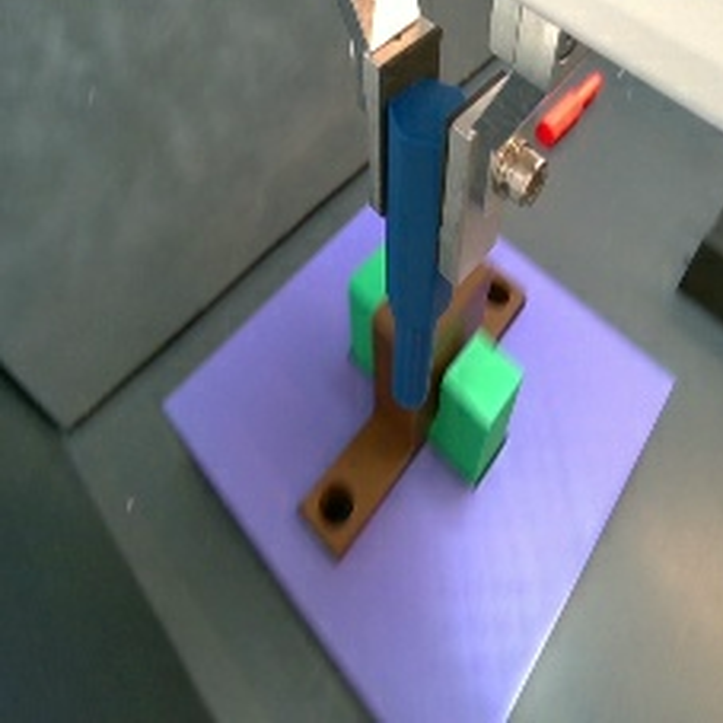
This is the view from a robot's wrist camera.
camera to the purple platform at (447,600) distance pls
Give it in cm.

Somewhere near 25.5 cm.

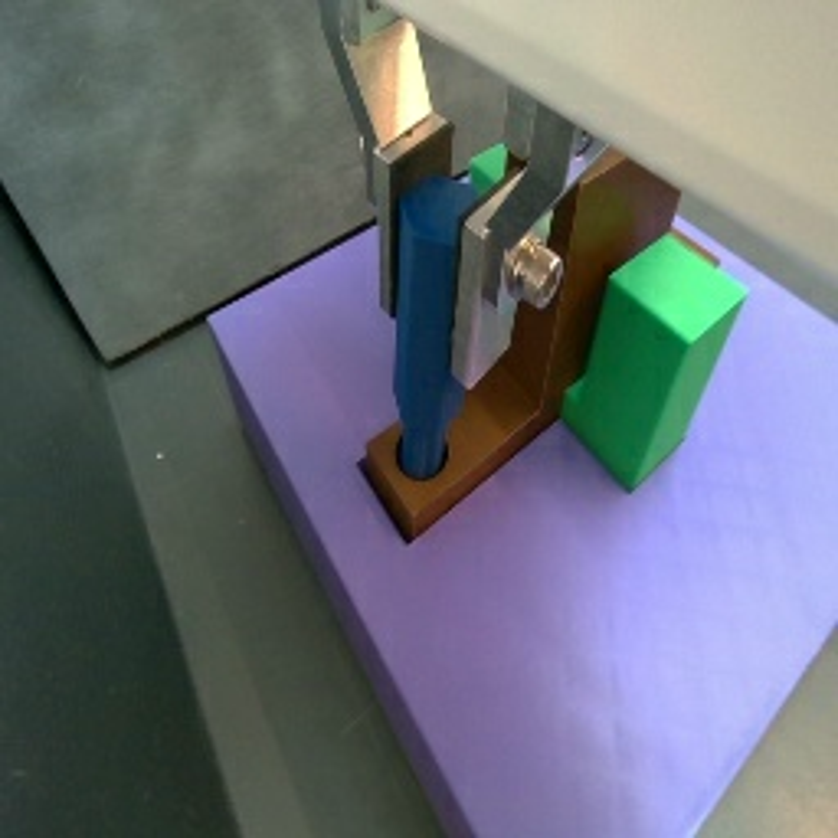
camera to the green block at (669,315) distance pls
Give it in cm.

Somewhere near 15.3 cm.

